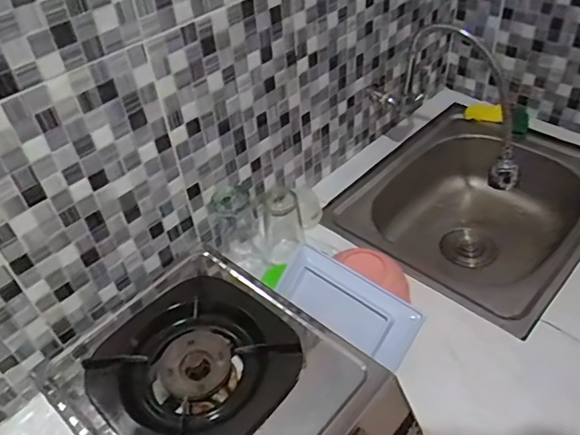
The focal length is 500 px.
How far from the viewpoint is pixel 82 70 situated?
54.8 centimetres

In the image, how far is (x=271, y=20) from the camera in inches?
28.11

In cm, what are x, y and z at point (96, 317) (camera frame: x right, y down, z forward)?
(-27.6, 14.2, 71.3)

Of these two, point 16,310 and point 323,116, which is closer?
point 16,310

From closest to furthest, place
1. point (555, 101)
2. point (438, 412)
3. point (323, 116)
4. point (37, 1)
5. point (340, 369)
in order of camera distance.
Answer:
point (37, 1), point (340, 369), point (438, 412), point (323, 116), point (555, 101)

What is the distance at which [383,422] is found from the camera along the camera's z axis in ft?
1.816

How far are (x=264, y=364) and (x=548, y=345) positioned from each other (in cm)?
40.3

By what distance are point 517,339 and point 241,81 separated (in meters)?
0.536

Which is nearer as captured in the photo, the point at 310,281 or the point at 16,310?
the point at 16,310

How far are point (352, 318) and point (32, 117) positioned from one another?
45.7cm

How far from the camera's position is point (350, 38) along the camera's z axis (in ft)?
2.832

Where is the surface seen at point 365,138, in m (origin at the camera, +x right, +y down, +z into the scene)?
(0.157, -0.164, 1.046)

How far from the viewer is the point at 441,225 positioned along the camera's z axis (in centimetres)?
109.3

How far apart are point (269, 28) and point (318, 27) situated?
0.394 ft

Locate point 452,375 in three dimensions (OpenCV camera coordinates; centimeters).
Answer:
(21.9, 21.3, 67.7)

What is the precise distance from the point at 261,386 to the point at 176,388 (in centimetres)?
9.9

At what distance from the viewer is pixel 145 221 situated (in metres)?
0.712

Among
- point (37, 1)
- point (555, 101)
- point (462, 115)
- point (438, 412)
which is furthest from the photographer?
point (462, 115)

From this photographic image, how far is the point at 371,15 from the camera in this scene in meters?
0.880

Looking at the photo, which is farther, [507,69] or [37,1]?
[507,69]

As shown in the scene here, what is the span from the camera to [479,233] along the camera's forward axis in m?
1.044

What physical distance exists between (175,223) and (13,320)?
0.246 metres

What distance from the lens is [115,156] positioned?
0.626 metres
